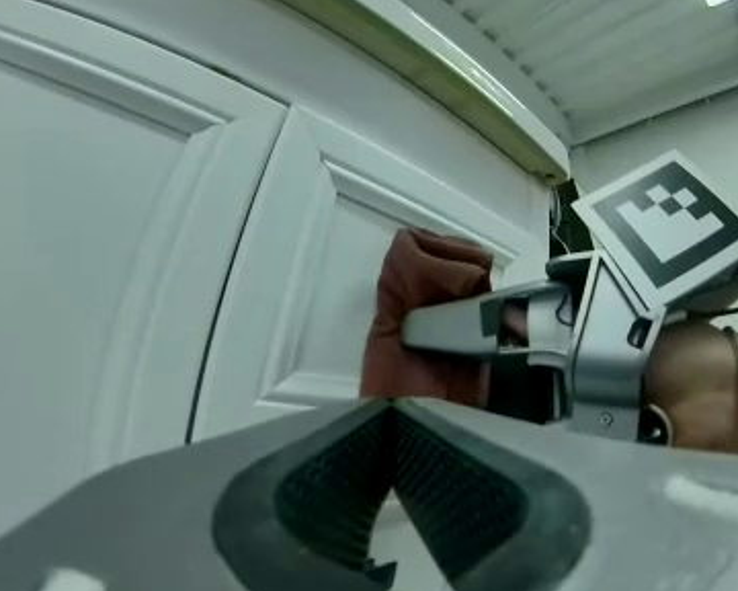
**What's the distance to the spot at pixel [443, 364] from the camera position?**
roughly 7.2 inches

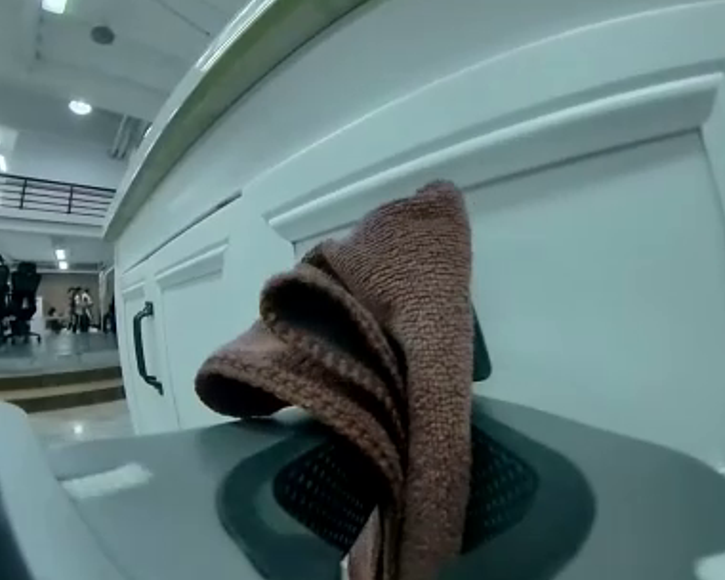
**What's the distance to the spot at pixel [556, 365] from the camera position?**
roughly 3.5 inches

